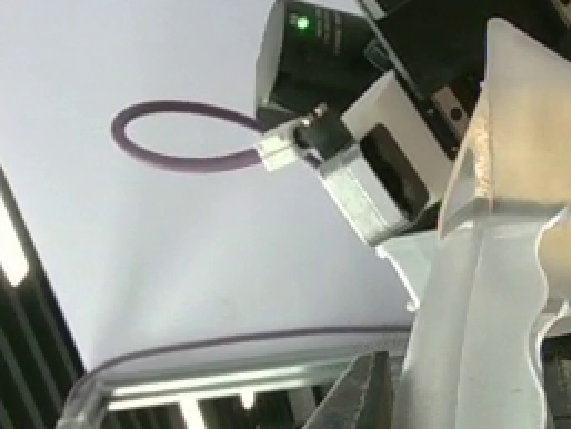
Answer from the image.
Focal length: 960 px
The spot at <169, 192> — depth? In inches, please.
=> around 42.8in
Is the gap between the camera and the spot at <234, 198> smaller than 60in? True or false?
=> true
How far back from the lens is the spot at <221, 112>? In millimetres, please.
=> around 1034mm
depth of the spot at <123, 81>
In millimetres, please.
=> around 1037mm
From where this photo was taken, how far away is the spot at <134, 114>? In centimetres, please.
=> around 103.3cm
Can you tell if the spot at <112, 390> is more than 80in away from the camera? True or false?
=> false
